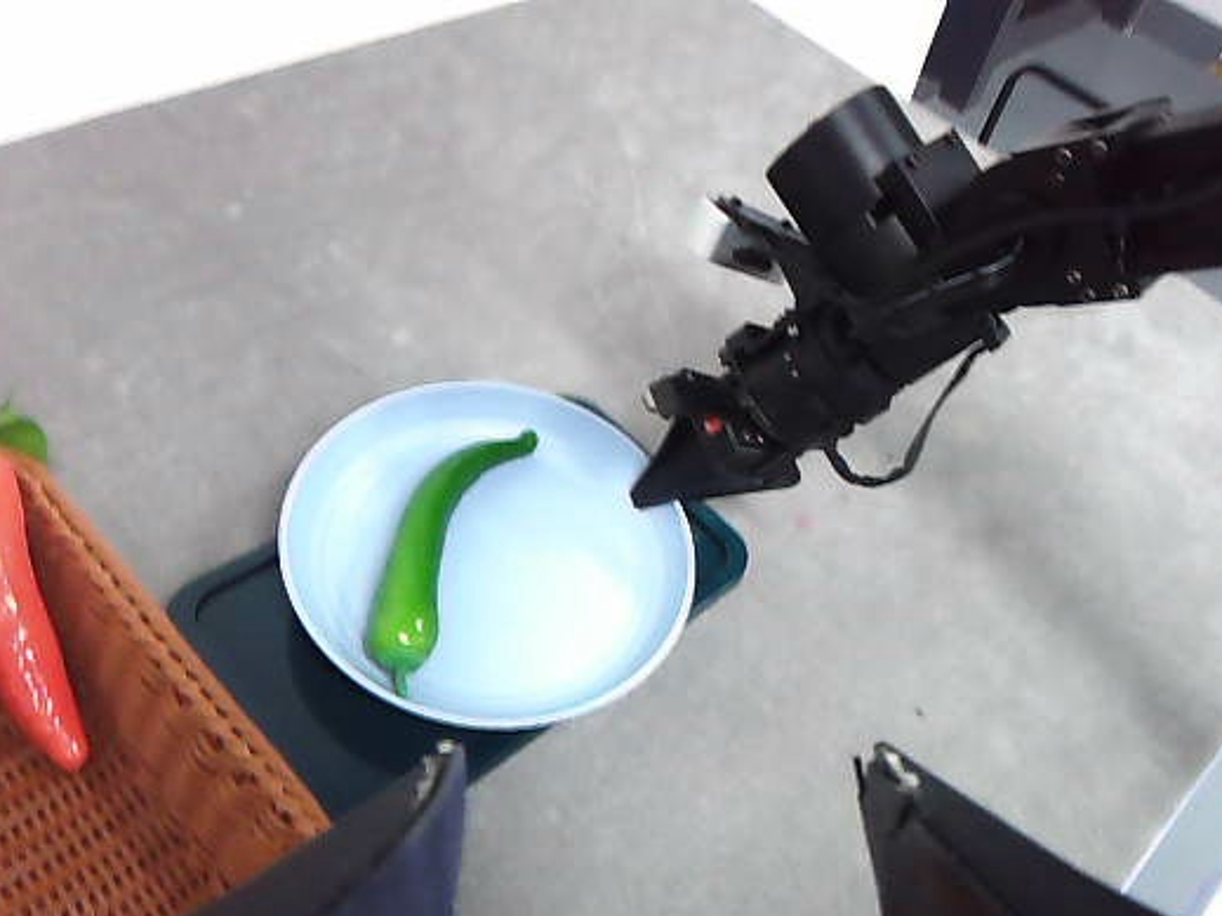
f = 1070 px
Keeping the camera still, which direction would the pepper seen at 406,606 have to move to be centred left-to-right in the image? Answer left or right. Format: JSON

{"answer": "right"}

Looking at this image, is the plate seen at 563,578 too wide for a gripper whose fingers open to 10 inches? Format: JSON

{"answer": false}

